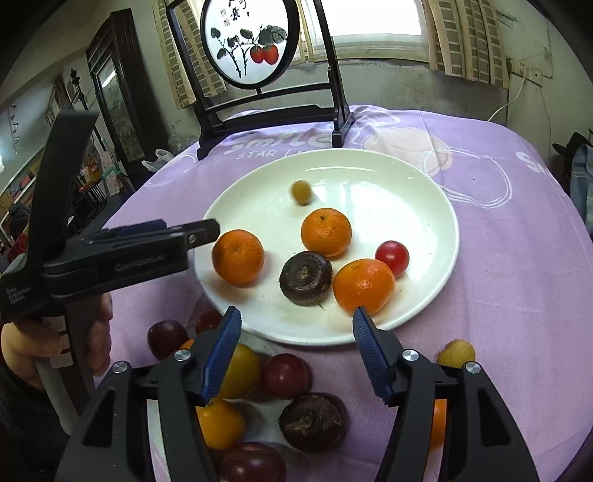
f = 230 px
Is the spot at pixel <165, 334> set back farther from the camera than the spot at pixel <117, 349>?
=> no
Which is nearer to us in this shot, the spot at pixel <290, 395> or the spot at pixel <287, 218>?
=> spot at pixel <290, 395>
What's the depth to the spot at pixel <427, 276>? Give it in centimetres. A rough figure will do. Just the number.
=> 16
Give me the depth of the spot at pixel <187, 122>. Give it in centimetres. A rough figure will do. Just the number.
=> 122
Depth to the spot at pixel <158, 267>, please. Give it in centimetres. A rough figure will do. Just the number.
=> 10
